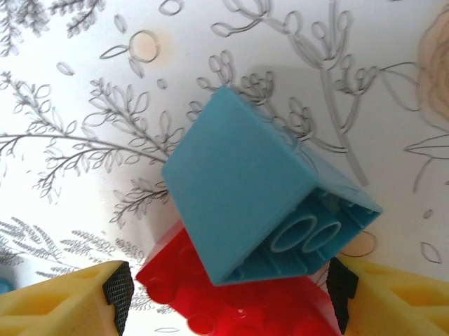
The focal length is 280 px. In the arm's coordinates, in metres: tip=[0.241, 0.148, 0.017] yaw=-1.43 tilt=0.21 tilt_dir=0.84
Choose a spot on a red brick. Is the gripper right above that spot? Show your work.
Red brick: at (238, 304)
Going straight down, the gripper lands at: (230, 271)
Error right in the image ≈ 0.005 m
Error up in the image ≈ -0.003 m
Image right, in the arm's axes = (cos(yaw), sin(yaw)) = (cos(-1.43), sin(-1.43)) = (0.140, -0.990)
Image up, in the arm's axes = (-sin(yaw), cos(yaw)) = (0.990, 0.140)
Move = error right * image right + error up * image up = 0.005 * (0.140, -0.990) + (-0.003) * (0.990, 0.140) = (-0.002, -0.005) m
New position = tip + move = (0.241, 0.148) + (-0.002, -0.005) = (0.239, 0.143) m
Length of the move = sqrt((-0.002)^2 + (-0.005)^2) = 0.005 m
Lined up (within 0.02 m)? 0.005 < 0.02, so yes
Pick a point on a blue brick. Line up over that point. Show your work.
Blue brick: at (245, 189)
Going straight down, the gripper lands at: (230, 271)
Error right in the image ≈ 0.006 m
Error up in the image ≈ 0.037 m
Image right, in the arm's axes = (cos(yaw), sin(yaw)) = (cos(-1.43), sin(-1.43)) = (0.140, -0.990)
Image up, in the arm's axes = (-sin(yaw), cos(yaw)) = (0.990, 0.140)
Move = error right * image right + error up * image up = 0.006 * (0.140, -0.990) + 0.037 * (0.990, 0.140) = (0.037, -0.001) m
New position = tip + move = (0.241, 0.148) + (0.037, -0.001) = (0.278, 0.147) m
Length of the move = sqrt(0.037^2 + (-0.001)^2) = 0.037 m
Lined up already (within 0.02 m)? 0.037 >= 0.02, so no
